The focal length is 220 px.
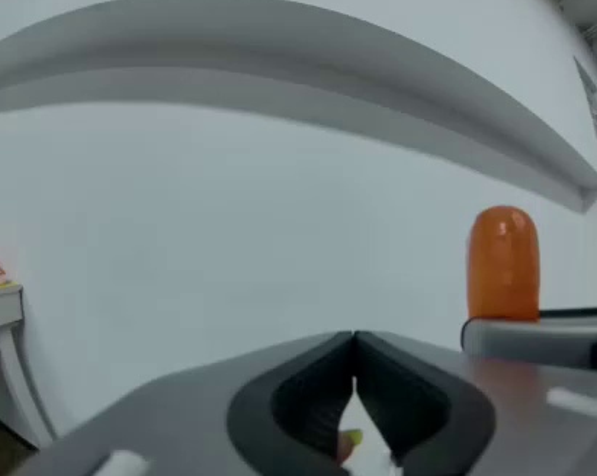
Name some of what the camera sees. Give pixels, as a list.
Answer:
- sausage (503, 266)

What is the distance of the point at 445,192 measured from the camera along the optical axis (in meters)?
0.486

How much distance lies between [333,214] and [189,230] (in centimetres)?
28.4

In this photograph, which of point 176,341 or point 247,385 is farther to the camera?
point 176,341

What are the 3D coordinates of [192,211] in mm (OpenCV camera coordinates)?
(-204, -49, 413)

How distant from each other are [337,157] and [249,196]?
202 millimetres

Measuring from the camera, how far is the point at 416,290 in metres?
0.482

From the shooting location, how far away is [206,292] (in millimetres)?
421

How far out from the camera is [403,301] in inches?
18.81

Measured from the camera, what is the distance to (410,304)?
18.96 inches

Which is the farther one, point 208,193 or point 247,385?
point 208,193

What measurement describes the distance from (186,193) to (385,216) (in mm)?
417

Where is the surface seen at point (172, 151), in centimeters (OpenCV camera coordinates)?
(-25.6, -16.5, 40.4)

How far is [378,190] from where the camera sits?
460mm

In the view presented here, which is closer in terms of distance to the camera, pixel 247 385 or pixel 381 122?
pixel 247 385

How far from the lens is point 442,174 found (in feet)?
1.583

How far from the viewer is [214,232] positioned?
0.419 metres

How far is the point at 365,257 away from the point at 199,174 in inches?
14.91
